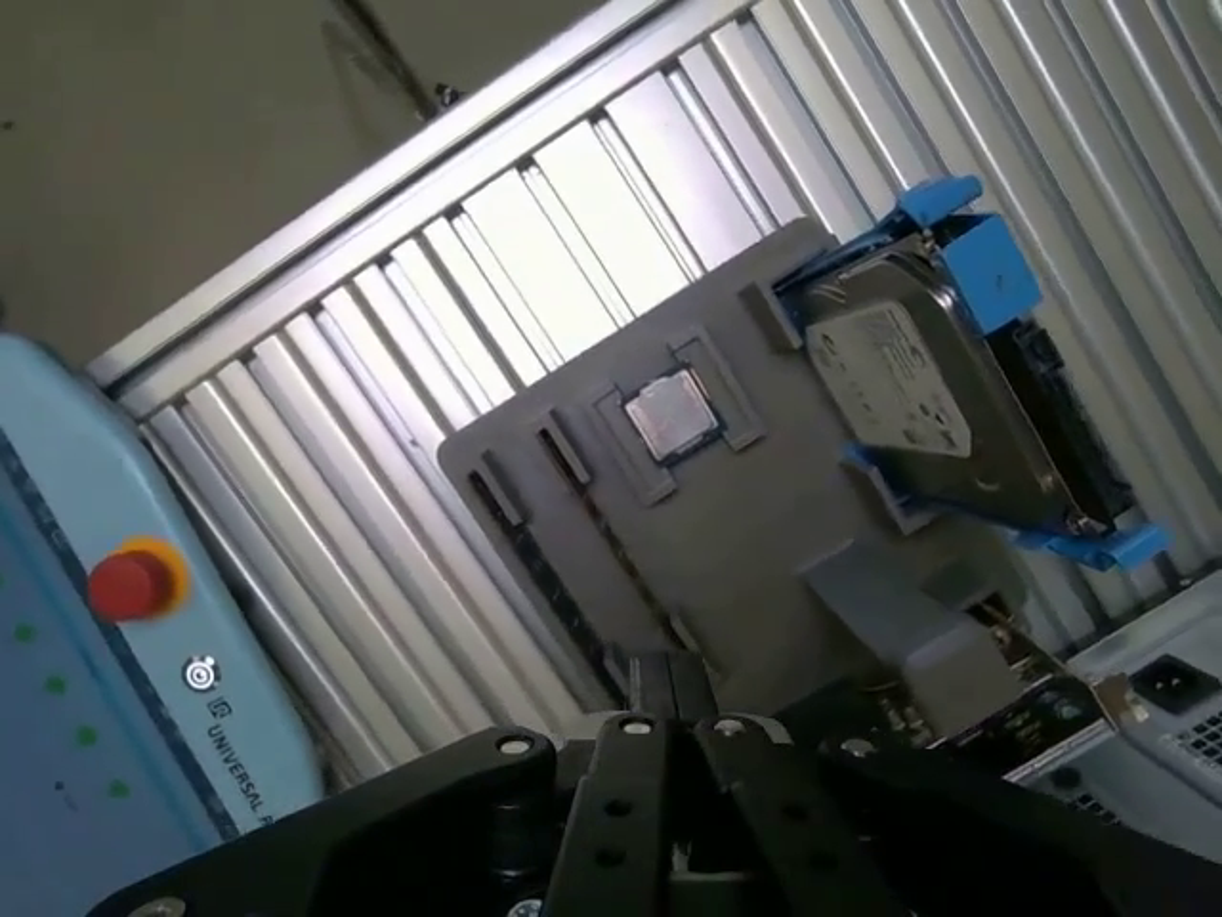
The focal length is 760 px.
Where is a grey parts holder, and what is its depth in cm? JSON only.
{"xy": [764, 554], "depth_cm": 35.8}
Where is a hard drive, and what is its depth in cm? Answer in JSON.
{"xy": [936, 392], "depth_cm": 23.9}
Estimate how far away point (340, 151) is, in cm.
107.9
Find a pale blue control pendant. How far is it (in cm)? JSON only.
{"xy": [115, 633], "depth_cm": 33.8}
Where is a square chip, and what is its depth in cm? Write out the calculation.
Pixel: (669, 413)
Endpoints: (640, 433), (706, 394)
Size in pixels = √((706 - 640)² + (433 - 394)²) = 77 px
Actual size ≈ 3.4 cm
Distance from the camera = focal length · actual size / size in pixels = 760 · 3.4 / 77 = 33.6 cm
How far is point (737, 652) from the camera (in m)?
0.36
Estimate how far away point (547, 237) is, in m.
0.35
